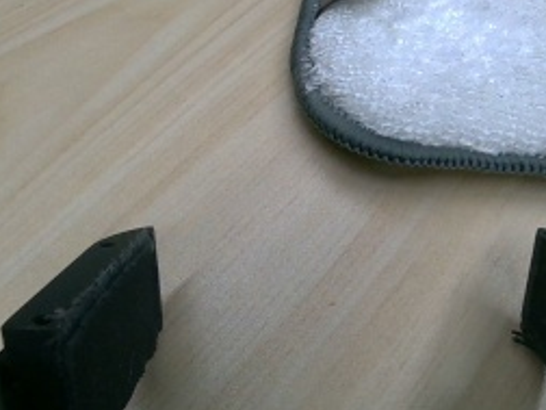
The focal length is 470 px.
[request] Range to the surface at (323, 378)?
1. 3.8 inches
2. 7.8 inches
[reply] 1
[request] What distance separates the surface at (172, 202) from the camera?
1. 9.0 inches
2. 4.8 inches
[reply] 2
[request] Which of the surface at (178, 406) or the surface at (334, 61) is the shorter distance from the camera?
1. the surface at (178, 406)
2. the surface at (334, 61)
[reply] 1
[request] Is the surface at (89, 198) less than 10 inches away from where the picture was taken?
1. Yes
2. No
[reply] 1
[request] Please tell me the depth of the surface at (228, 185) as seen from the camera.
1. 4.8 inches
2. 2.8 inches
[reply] 1
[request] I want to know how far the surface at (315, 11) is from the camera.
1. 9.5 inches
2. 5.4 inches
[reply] 2
